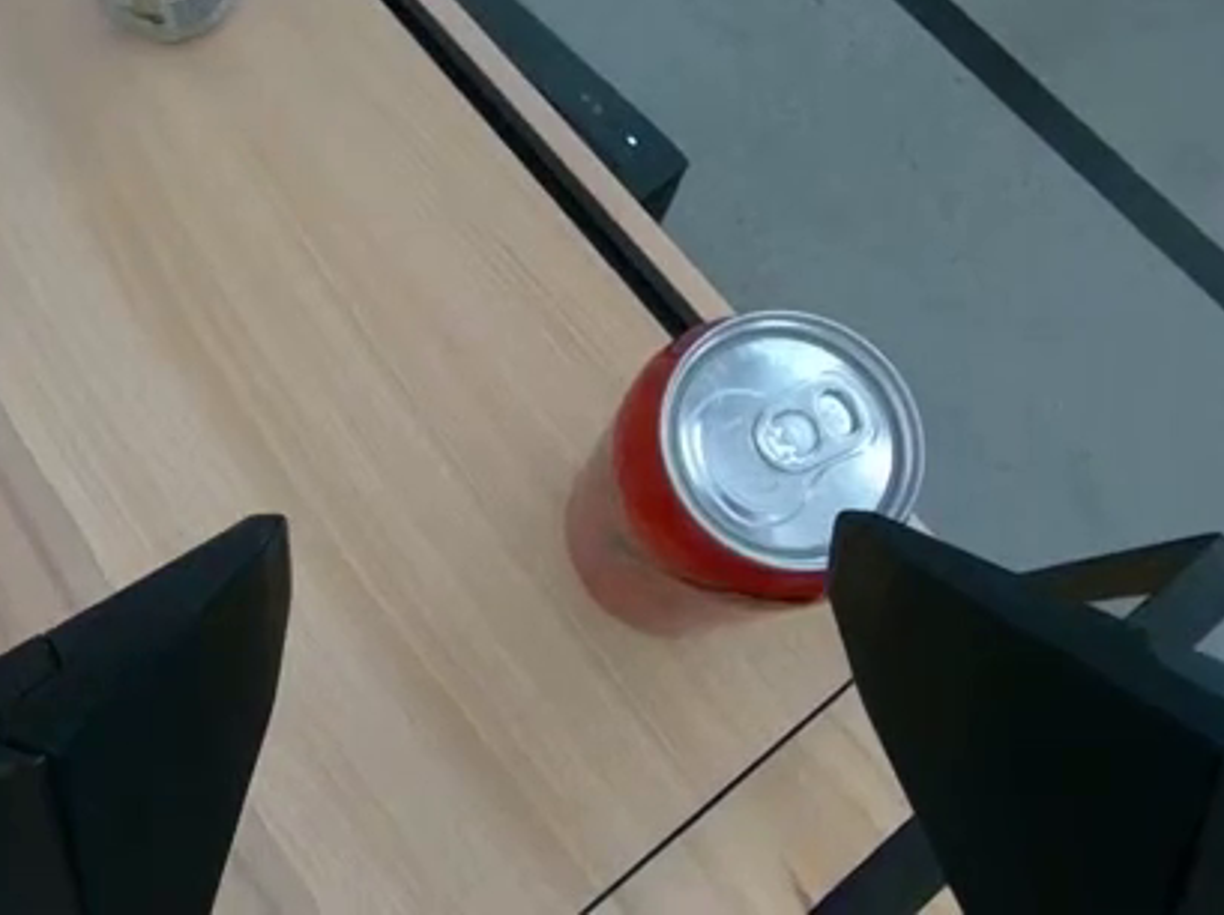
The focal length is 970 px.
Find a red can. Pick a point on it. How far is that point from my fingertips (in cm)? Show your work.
Where the fingertips would meet: at (576, 549), depth ~ 10.9 cm
Red can: at (764, 461), depth ~ 19.6 cm
Ahead = object depth - fingertip depth = 19.6 - 10.9 = 8.7 cm
Right of the fingertips ~ 4.6 cm
Down from the fingertips ~ -0.3 cm
Distance = sqrt(ahead**2 + right**2 + down**2) = sqrt(8.7**2 + 4.6**2 + (-0.3)**2) = 9.8 cm
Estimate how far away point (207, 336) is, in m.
0.331
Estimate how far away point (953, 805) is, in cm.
8.5
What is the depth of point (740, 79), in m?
1.399
